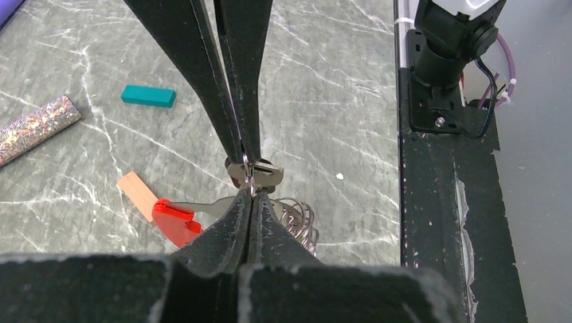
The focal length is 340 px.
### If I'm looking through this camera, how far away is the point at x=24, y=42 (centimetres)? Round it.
57

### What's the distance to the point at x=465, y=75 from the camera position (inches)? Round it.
21

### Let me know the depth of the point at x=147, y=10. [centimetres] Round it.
8

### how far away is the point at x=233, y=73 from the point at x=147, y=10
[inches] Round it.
1

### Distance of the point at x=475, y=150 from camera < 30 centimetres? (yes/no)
no

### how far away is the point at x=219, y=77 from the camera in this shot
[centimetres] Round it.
10

